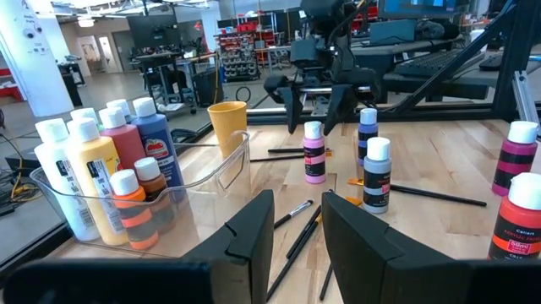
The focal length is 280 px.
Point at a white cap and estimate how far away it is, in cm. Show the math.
Location: (525, 190)
Edge pixels: (524, 173), (524, 208)
Size in the image = 208 − 173 = 35 px
Real size ≈ 3.0 cm
Depth = focal length × real size / size in the image = 280 × 3.0 / 35 = 24.0 cm
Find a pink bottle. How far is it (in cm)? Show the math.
Location: (314, 140)
Edge pixels: (305, 153), (325, 152)
Size in the image = √((325 − 305)² + (153 − 152)²) = 20 px
Real size ≈ 3.0 cm
Depth = focal length × real size / size in the image = 280 × 3.0 / 20 = 42.0 cm
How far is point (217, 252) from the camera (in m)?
0.061
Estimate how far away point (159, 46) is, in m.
3.704
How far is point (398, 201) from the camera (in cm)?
35.8
